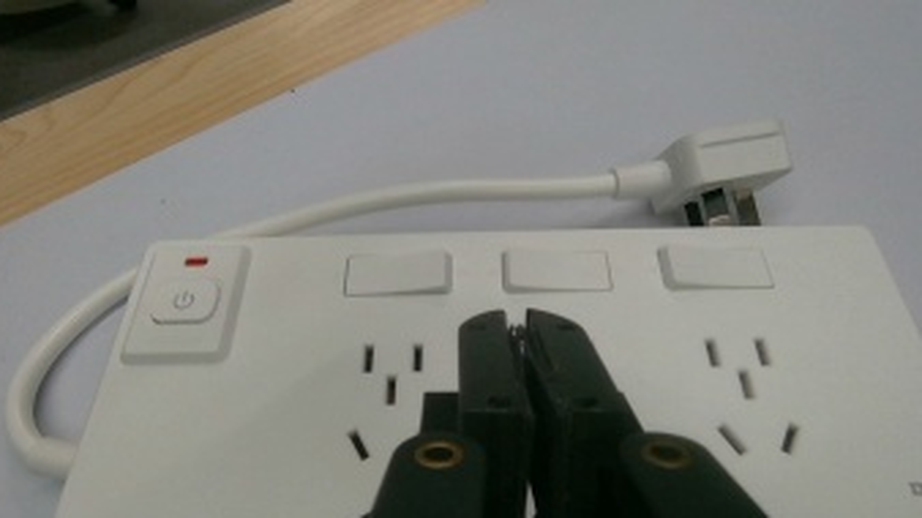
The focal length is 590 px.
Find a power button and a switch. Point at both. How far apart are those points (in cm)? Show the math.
Power button: pixel (186, 301), depth ~ 16.1 cm
Switch: pixel (544, 271), depth ~ 16.4 cm
Difference in the image plane ~ 9.8 cm
Depth difference = 16.4 - 16.1 = 0.3 cm
Distance = sqrt(difference in the image plane**2 + depth difference**2) = sqrt(9.8**2 + 0.3**2) = 9.8 cm
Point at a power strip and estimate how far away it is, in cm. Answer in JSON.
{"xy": [285, 342], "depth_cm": 15.7}
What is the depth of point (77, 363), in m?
0.18
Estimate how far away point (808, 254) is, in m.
0.17
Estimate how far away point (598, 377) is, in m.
0.09
